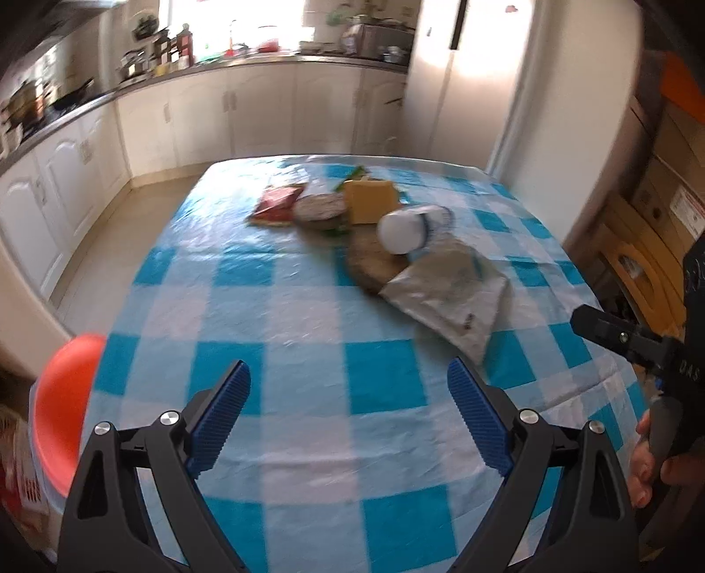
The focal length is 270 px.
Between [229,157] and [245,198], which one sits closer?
[245,198]

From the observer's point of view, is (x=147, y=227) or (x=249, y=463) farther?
(x=147, y=227)

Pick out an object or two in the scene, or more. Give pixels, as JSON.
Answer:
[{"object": "grey L-shaped counter", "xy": [131, 85]}]

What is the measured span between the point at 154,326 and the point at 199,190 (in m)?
0.244

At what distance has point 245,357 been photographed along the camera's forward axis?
0.179 meters

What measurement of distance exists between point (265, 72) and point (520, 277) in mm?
1691

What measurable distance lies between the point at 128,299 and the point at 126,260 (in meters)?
1.193

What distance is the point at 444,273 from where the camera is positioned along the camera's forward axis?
23.7 cm

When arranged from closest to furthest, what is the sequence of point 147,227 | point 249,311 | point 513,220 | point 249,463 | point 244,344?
point 249,463
point 244,344
point 249,311
point 513,220
point 147,227

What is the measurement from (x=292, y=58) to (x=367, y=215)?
1.579 metres

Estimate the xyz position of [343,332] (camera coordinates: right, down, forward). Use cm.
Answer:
(-0.5, 3.4, 20.6)

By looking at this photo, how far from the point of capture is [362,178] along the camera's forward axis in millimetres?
312

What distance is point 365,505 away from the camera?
119mm

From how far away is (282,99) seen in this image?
1325mm

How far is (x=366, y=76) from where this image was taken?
1.296m

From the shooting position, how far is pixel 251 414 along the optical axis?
0.151 meters

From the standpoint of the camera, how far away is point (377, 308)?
8.90 inches

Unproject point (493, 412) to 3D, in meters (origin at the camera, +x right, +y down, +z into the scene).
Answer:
(0.046, 0.039, 0.070)
